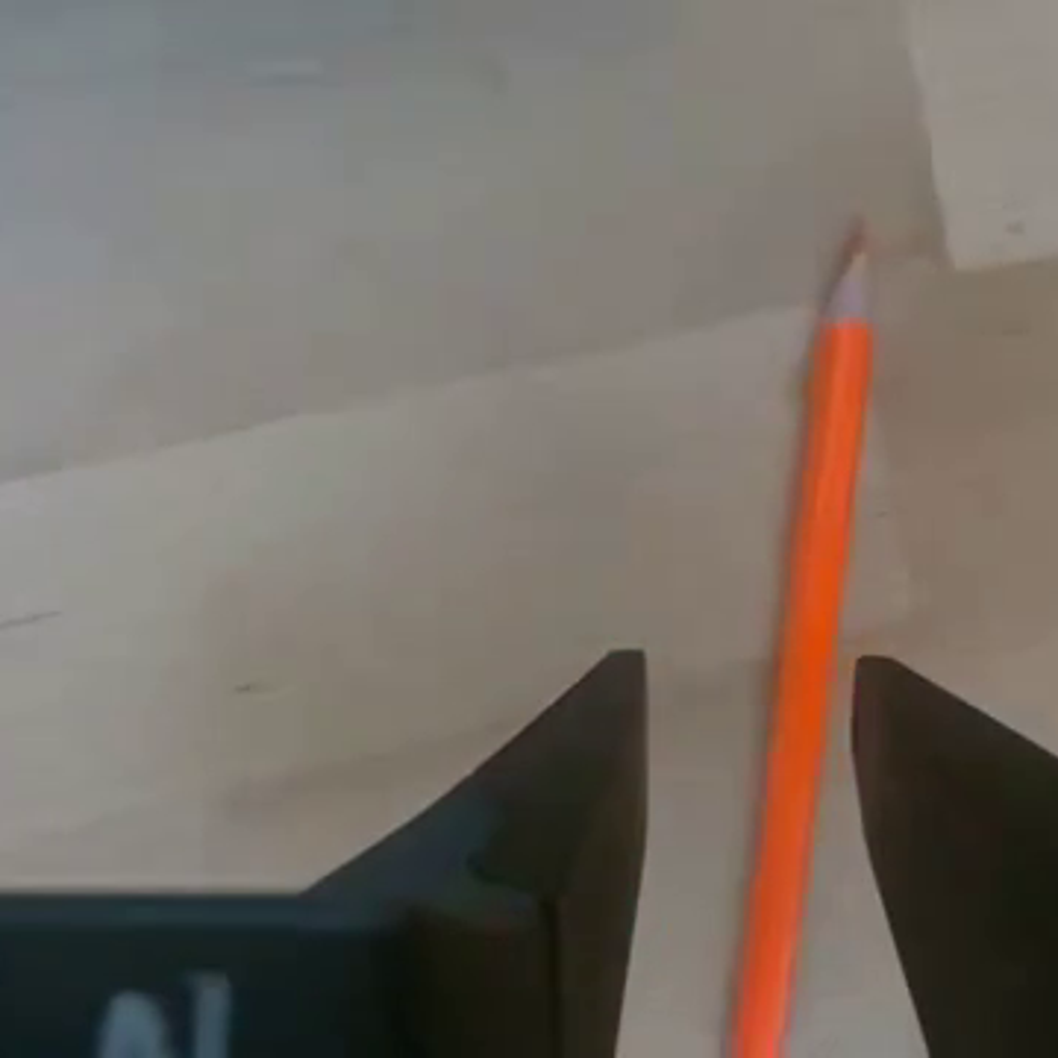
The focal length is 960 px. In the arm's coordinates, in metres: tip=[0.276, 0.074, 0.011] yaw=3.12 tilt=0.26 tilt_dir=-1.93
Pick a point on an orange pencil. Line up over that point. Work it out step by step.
Orange pencil: at (812, 559)
Where the gripper would land: (722, 629)
Error right in the picture ≈ 0.012 m
Error up in the picture ≈ 0.010 m
Picture right, in the arm's axes = (cos(yaw), sin(yaw)) = (cos(3.12), sin(3.12)) = (-1.000, 0.022)
Picture up, in the arm's axes = (-sin(yaw), cos(yaw)) = (-0.022, -1.000)
Move = error right × picture right + error up × picture up = 0.012 × (-1.000, 0.022) + 0.010 × (-0.022, -1.000) = (-0.012, -0.010) m
Target = tip + move = (0.276, 0.074) + (-0.012, -0.010) = (0.264, 0.064) m
Length of the move = √((-0.012)² + (-0.010)²) = 0.016 m
Already lined up (within 0.02 m)? 0.016 < 0.02, so yes
